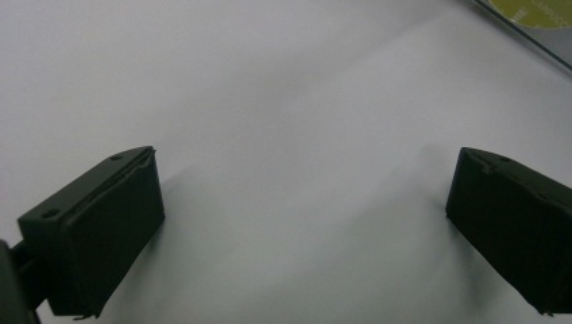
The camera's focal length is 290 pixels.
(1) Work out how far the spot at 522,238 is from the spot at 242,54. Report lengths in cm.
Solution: 11.0
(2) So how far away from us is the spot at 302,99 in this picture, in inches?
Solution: 4.5
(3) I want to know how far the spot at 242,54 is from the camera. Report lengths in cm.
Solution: 12.2
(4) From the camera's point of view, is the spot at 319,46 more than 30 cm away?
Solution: No.
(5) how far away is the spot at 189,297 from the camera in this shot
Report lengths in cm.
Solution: 8.7
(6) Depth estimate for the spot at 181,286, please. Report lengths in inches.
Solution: 3.5
